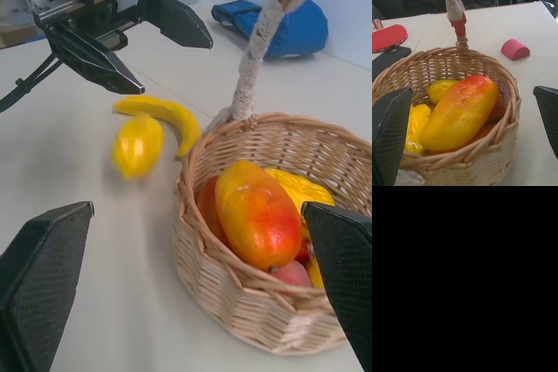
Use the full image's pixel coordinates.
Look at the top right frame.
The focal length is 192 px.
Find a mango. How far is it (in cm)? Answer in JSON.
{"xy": [459, 113], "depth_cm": 21.9}
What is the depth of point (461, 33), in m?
0.292
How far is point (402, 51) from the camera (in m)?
0.534
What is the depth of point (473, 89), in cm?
23.9
